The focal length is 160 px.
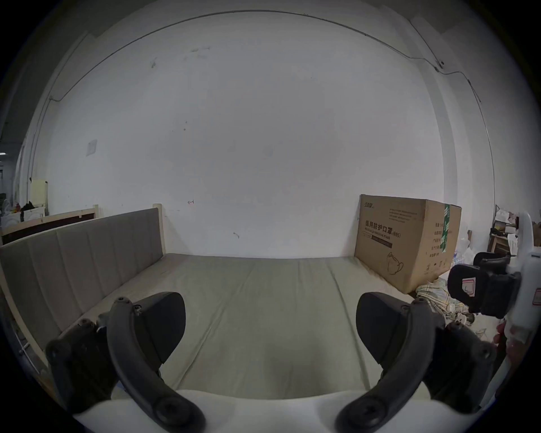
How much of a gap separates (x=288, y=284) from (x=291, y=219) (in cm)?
46.0

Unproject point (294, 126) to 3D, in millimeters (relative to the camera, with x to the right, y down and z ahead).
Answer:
(161, -624, 986)

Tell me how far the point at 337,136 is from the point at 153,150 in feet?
4.64

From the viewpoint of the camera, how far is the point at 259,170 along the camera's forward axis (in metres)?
1.03

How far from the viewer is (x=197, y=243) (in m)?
1.09

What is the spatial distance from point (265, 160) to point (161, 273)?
37.76 inches

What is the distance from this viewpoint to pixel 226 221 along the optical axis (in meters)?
1.07

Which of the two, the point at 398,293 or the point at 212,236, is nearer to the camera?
the point at 398,293

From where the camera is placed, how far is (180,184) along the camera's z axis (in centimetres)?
102.1

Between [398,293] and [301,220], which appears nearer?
[398,293]

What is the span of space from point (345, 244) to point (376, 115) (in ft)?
3.68

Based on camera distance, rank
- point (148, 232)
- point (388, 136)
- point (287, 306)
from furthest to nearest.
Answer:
point (388, 136) → point (148, 232) → point (287, 306)

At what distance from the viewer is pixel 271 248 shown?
1.11 meters

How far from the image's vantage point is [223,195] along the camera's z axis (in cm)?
104.5

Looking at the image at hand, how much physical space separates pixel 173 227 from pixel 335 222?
3.930 feet

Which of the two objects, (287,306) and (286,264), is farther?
(286,264)

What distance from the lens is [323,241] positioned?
1118 mm

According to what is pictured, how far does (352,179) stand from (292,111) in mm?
660

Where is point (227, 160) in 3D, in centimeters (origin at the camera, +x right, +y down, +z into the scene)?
(-29.0, -38.5, 101.0)

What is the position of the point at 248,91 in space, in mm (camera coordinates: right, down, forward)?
(-161, -922, 931)

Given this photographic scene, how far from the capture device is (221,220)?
107.0 centimetres

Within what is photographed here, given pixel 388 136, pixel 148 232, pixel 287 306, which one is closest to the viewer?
pixel 287 306

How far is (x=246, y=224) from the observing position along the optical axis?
108.1 cm
